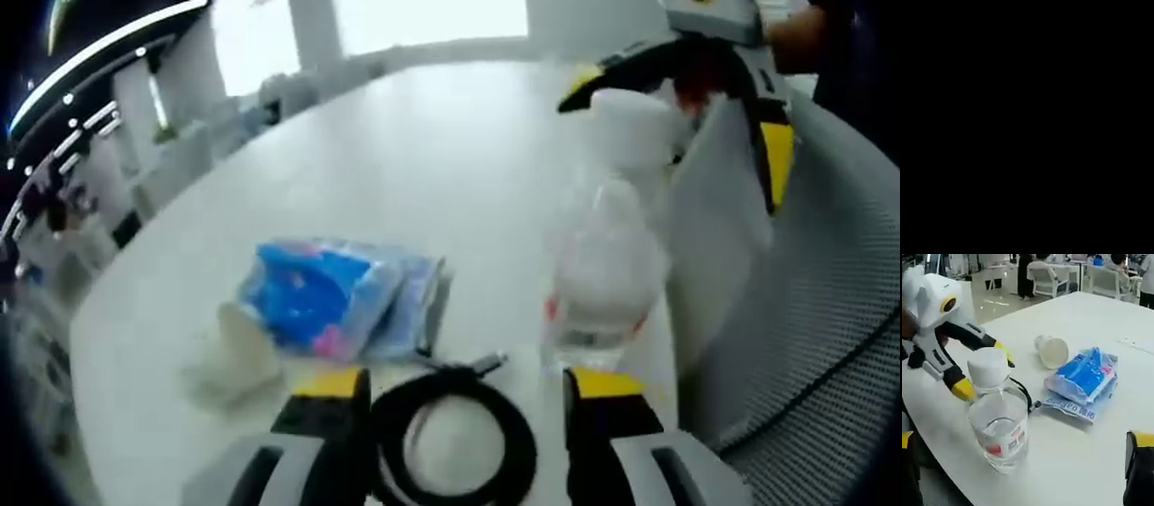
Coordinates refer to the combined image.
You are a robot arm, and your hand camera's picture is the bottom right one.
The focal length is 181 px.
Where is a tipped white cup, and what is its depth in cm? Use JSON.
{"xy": [1051, 350], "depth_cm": 39.7}
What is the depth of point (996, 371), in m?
0.137
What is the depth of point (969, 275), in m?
5.331
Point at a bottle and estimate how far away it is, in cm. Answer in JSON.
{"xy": [998, 423], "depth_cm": 15.6}
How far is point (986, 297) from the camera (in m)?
4.398
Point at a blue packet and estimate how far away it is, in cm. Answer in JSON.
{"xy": [1086, 376], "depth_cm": 32.2}
